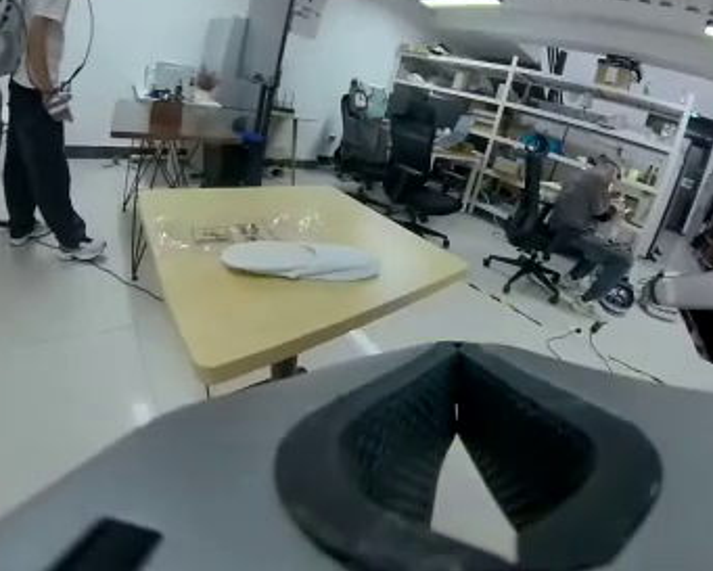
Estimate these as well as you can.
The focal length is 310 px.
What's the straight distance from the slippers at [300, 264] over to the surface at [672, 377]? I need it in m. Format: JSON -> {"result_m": 2.28}
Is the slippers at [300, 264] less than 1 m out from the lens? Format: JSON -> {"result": true}
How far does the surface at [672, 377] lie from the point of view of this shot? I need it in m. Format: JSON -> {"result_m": 1.41}
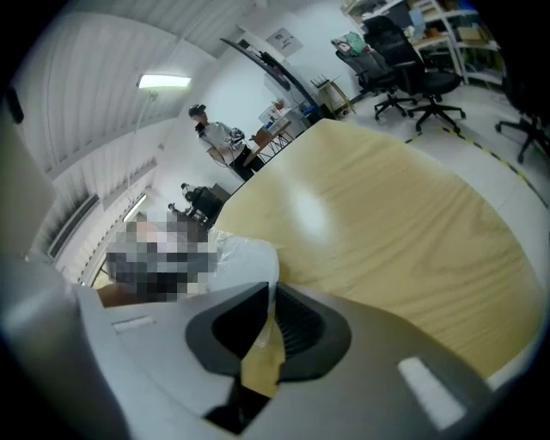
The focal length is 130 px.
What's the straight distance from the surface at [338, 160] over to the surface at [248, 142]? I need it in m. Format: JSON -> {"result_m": 3.36}
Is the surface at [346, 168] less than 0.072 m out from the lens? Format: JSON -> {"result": false}
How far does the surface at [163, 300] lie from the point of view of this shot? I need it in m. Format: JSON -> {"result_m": 0.18}
